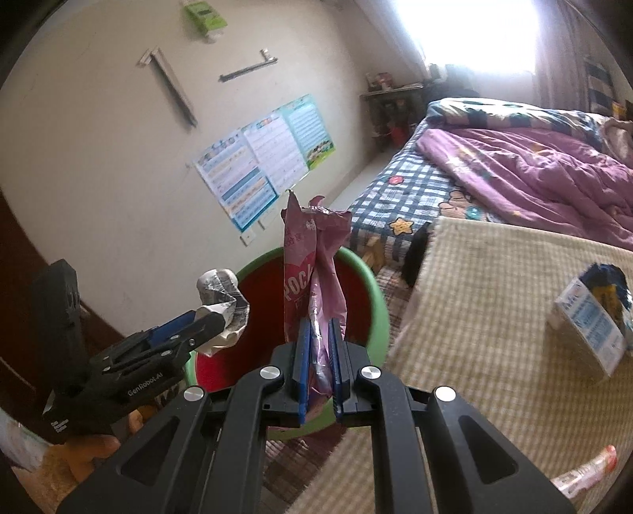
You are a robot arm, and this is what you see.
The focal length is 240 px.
Depth of the pink snack wrapper from the viewer (inches)?
Answer: ~5.4 in
Find the distance between the spot at pixel (150, 218) and the camera. Measure in inches.
Answer: ~41.9 in
Not the pixel distance, the real one: how far is the spot at pixel (455, 126) from the spot at pixel (357, 73) (inches)?
Answer: ~61.4 in
Tell me how far into the scene the woven mat at (495, 297) sits, measured from the camera. Measure in inches.
Answer: ~8.8 in
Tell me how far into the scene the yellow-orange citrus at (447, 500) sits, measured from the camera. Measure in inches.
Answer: No yellow-orange citrus in this image
